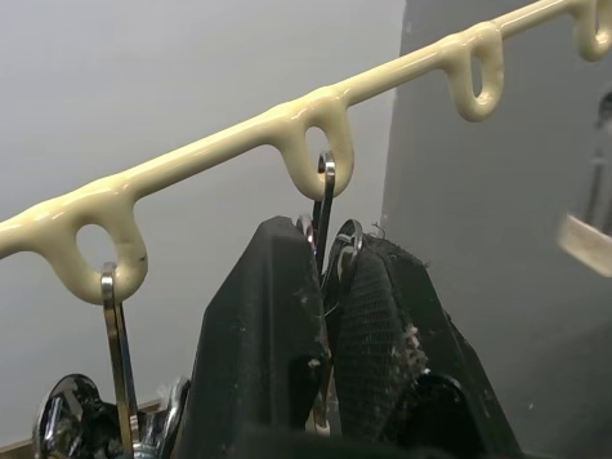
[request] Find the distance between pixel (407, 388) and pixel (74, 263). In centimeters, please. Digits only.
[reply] 7
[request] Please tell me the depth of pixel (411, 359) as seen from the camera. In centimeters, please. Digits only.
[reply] 7
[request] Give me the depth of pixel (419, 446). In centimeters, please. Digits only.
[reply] 7
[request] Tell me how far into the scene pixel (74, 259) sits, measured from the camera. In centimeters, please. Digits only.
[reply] 10
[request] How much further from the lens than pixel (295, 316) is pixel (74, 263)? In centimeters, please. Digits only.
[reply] 3
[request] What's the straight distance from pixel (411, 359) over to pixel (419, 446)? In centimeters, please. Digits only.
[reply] 1
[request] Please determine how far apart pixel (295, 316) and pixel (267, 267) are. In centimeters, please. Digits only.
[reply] 1
